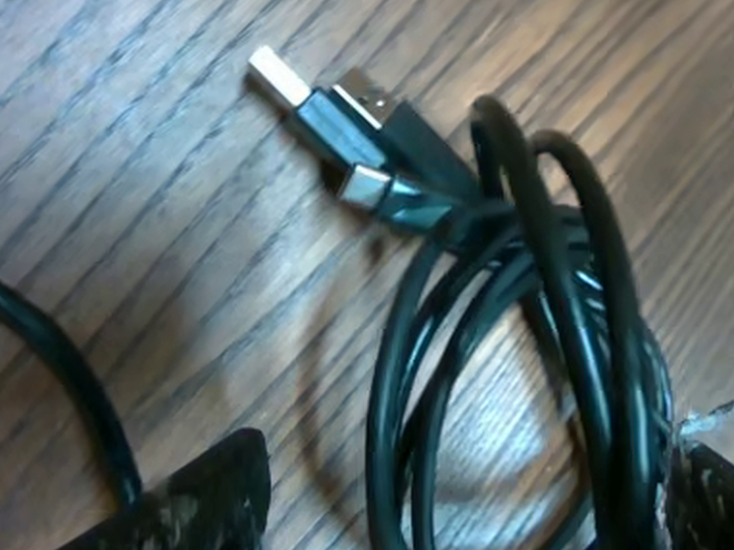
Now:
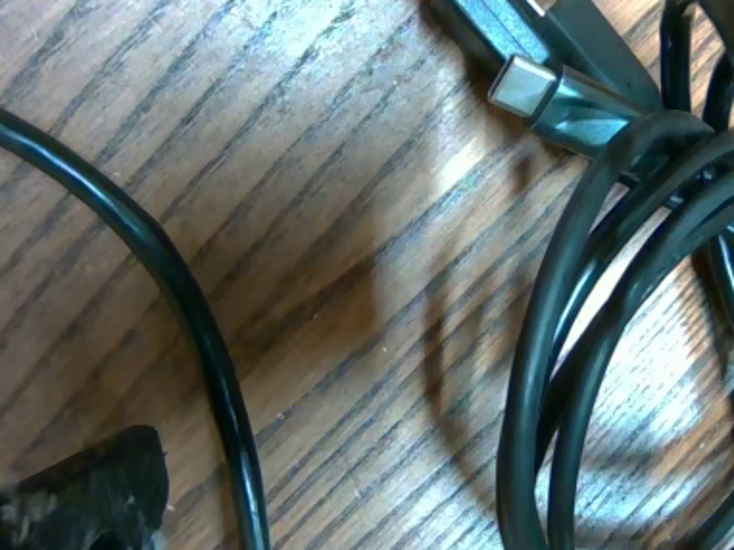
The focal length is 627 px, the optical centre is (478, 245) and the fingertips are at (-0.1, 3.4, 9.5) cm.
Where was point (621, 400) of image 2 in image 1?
[476, 437]
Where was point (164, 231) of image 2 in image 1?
[57, 325]
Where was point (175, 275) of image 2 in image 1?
[68, 365]
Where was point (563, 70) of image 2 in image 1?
[397, 172]
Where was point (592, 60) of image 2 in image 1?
[421, 161]
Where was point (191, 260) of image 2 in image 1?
[83, 349]
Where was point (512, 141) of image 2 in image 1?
[362, 227]
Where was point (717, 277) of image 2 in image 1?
[542, 326]
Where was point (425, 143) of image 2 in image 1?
[289, 234]
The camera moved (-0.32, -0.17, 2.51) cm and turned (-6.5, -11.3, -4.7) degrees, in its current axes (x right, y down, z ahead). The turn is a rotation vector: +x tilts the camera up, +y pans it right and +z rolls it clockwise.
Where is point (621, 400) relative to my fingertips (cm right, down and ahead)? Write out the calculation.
Match in image 1: (476, 437)
Lens distortion: small
Corrected for the turn = (476, 437) rotated by (6.5, 11.3, 4.7) degrees = (587, 368)
Parallax in x = 587 - 621 = -34 px
Pixels from centre = 587 - 478 = 109 px
Depth = (focal length × move right - pixels from centre × move ahead) / parallax = (627 × (-0.32) - 109 × 2.51) / (-34) = (-200.64 - 273.59) / (-34) = -474.23 / (-34) = 13.9 cm
Right of the camera = (x - centre x) × depth / focal length = (621 - 478) × 13.9 / 627 = 3.2 cm
Down from the camera = (y - centre y) × depth / focal length = (400 - 245) × 13.9 / 627 = 3.4 cm
From the fingertips = (right, down, depth) - fingertips = (3.2, 3.4, 13.9) - (-0.1, 3.4, 9.5) = (3.3, 0.0, 4.4) cm
Between the fingers? no
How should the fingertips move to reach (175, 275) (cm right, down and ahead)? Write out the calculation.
Match in image 1: (68, 365)
Lens distortion: too large to triangulate
Depth by eye ≈ 10.1 cm
Right of the camera = (x - centre x) × depth / focal length = (175 - 478) × 10.1 / 627 = -4.9 cm
Down from the camera = (y - centre y) × depth / focal length = (275 - 245) × 10.1 / 627 = 0.5 cm
From the fingertips = (right, down, depth) - fingertips = (-4.9, 0.5, 10.1) - (-0.1, 3.4, 9.5) = (-4.8, -2.9, 0.6) cm
Between the fingers? no
